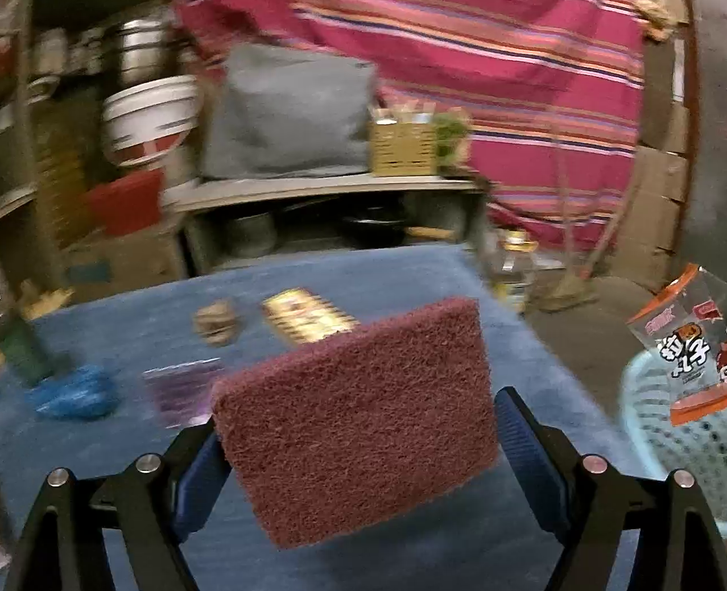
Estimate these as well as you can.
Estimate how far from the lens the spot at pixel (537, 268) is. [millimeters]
1387

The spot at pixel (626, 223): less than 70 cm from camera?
No

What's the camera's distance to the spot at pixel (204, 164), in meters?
0.894

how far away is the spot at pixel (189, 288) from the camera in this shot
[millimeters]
441

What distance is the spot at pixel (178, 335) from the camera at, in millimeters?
367

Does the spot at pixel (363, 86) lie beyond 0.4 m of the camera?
Yes

